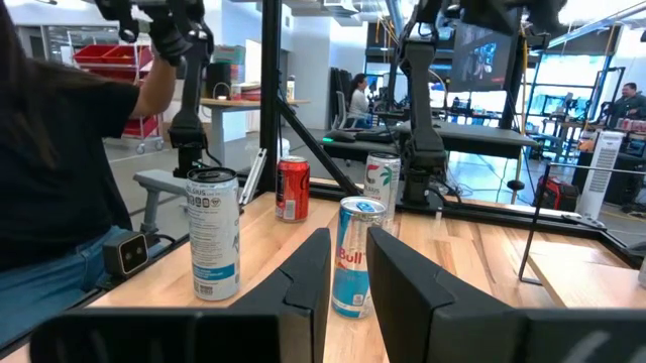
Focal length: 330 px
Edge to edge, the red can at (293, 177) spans 5.9 cm.
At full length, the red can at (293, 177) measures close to 12.3 cm.
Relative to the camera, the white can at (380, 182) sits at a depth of 53.8 cm.
